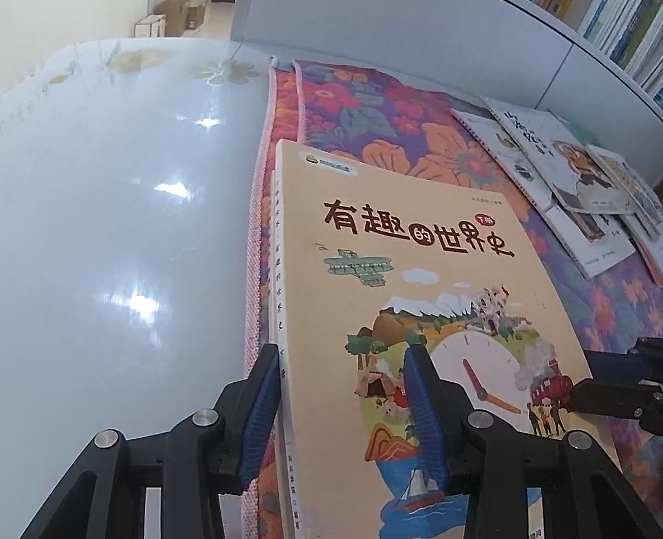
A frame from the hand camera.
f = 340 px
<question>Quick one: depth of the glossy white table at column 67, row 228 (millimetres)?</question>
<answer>It's about 158 millimetres away.</answer>
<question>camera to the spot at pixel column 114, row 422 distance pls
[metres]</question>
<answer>Maybe 0.111 metres.</answer>
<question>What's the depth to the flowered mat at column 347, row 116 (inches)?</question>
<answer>10.5 inches or so.</answer>
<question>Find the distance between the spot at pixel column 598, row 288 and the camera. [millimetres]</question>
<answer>Depth: 224 millimetres.</answer>
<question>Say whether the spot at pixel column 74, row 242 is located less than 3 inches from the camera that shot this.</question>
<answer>no</answer>
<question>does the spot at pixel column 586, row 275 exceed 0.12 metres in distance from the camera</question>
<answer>yes</answer>
